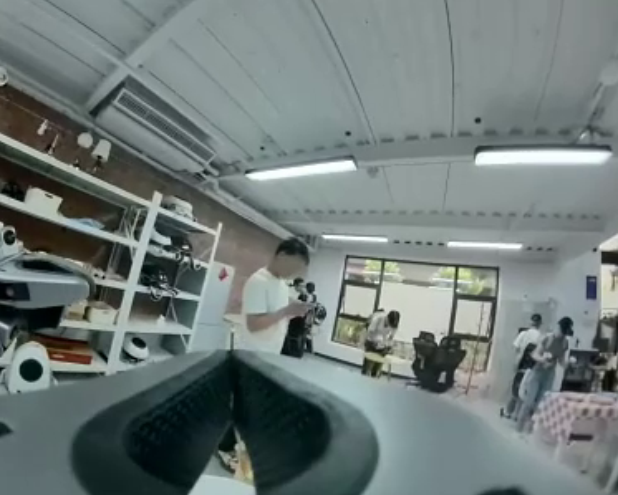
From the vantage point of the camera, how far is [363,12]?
1.089 meters

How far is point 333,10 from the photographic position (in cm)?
108.2

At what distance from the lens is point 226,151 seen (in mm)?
2319

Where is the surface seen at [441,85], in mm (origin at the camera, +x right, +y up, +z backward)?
(964, 1053, -1509)

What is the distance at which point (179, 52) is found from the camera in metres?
1.241

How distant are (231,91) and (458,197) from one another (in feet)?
8.588

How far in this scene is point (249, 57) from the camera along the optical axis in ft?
4.436

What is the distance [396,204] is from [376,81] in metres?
1.739

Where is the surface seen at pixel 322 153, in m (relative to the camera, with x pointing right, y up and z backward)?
(0.150, 0.878, -2.297)

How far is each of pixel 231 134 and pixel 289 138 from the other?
54.1cm

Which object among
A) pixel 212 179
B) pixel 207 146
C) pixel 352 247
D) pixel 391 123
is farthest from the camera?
pixel 352 247

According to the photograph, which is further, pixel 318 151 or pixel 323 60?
pixel 318 151

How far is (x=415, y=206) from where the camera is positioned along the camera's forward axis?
3074mm

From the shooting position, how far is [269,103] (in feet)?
5.719

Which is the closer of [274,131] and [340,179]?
[274,131]

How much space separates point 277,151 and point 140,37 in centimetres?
153.0

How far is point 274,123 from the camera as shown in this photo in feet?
6.402

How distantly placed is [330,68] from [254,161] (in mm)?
1281

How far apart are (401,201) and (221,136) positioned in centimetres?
215.7

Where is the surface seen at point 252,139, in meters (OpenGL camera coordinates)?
(-0.487, 1.004, -2.150)

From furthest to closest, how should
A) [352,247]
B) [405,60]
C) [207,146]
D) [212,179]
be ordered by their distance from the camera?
[352,247] > [212,179] > [207,146] > [405,60]

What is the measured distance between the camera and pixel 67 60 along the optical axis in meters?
1.038

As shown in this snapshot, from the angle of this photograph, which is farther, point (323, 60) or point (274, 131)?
point (274, 131)
